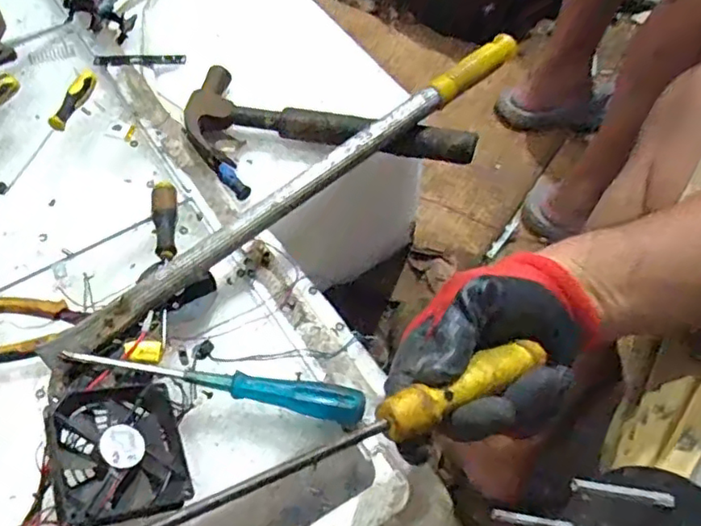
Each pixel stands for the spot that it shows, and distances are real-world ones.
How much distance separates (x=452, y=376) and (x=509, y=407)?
32 millimetres

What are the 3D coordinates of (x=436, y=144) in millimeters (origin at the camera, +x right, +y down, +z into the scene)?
(79, -115, 602)

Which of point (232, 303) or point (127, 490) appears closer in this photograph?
point (127, 490)

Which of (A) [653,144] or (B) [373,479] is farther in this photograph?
(A) [653,144]

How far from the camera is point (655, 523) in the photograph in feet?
0.965

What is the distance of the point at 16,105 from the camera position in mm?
627

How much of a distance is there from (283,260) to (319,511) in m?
0.221

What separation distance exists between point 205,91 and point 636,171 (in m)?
0.412

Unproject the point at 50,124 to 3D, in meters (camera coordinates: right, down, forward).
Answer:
(-0.327, -0.151, 0.605)

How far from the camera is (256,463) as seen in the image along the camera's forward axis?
0.462 m

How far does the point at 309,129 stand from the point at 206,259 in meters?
0.193

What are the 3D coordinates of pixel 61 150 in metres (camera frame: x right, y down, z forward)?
(-0.311, -0.122, 0.600)

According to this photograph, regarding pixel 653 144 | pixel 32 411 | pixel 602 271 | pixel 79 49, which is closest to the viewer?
pixel 602 271

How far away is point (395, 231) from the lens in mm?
891

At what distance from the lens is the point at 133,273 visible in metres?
0.525

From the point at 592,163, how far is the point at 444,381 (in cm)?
64.1

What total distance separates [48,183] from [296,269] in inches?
10.78

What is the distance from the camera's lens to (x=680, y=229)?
0.396 meters

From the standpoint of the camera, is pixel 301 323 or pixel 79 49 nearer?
pixel 301 323

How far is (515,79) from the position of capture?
1.135 m

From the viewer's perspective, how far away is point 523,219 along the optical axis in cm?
95.1

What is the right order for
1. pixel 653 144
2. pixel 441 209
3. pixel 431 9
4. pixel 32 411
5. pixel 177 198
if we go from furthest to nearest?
pixel 431 9 > pixel 441 209 > pixel 177 198 > pixel 653 144 > pixel 32 411

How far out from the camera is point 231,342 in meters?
0.497
